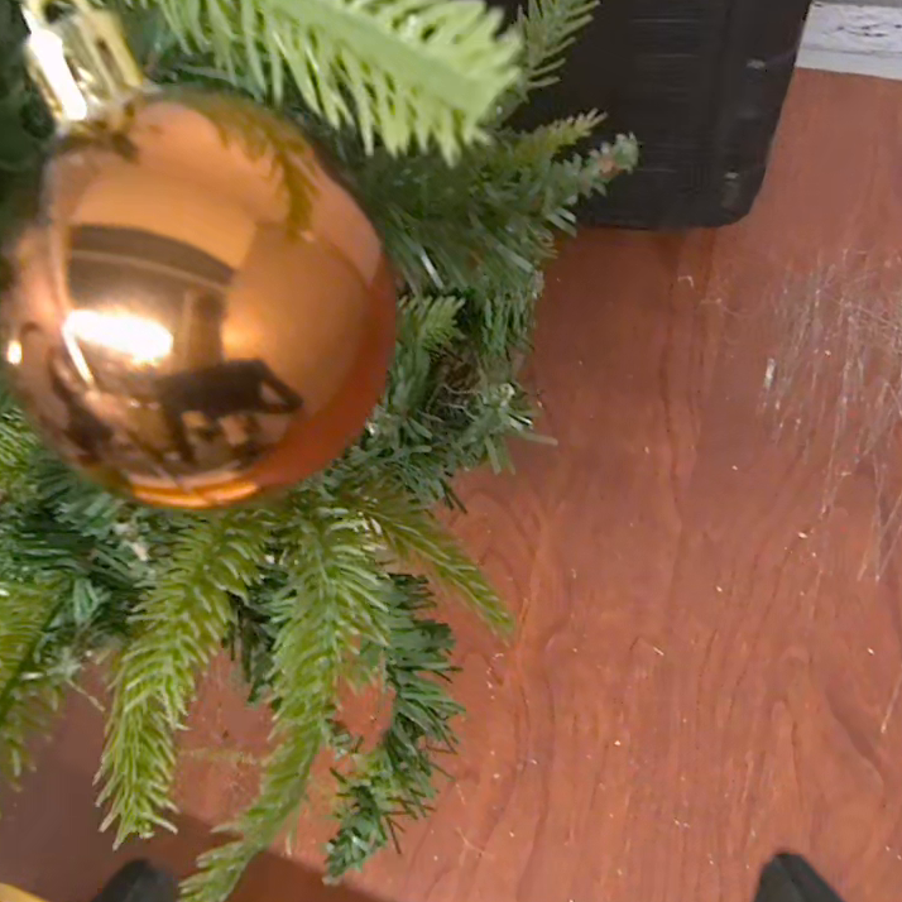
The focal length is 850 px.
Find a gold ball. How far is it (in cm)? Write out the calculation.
Location: (198, 293)
Opposite edges: (114, 483), (288, 124)
Apparent size = √((288 - 114)² + (483 - 124)²) = 399 px
True size ≈ 4.5 cm
Depth = focal length × true size / apparent size = 850 × 4.5 / 399 = 9.6 cm
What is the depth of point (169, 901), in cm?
9.6
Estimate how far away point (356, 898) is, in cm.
36.6
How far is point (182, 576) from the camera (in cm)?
17.4
